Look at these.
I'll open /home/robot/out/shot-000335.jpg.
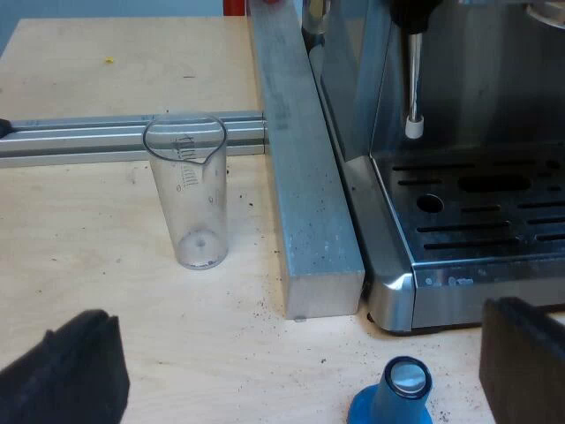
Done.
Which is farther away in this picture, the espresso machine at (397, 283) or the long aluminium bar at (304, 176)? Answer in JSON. {"estimate": "long aluminium bar"}
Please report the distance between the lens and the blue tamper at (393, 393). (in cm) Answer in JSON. {"estimate_cm": 26.4}
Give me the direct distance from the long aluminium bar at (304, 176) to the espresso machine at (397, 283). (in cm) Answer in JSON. {"estimate_cm": 11.3}
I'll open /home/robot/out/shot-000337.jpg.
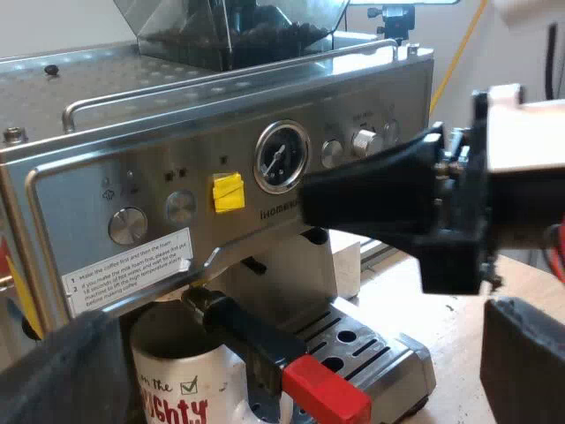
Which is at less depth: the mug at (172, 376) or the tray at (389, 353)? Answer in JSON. {"estimate": "mug"}
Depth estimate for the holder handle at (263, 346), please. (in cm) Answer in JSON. {"estimate_cm": 29.4}
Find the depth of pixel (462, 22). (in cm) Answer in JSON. {"estimate_cm": 124.2}
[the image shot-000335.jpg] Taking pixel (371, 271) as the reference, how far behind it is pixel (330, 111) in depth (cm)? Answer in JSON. {"estimate_cm": 11.5}
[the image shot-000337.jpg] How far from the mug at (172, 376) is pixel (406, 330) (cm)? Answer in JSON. {"estimate_cm": 33.0}
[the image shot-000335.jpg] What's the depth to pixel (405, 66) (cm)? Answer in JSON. {"estimate_cm": 36.5}
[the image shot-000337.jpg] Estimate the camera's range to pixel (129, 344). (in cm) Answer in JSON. {"estimate_cm": 38.3}
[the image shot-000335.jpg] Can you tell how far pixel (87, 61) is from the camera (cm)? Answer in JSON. {"estimate_cm": 58.2}
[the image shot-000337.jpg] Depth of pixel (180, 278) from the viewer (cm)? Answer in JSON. {"estimate_cm": 29.9}
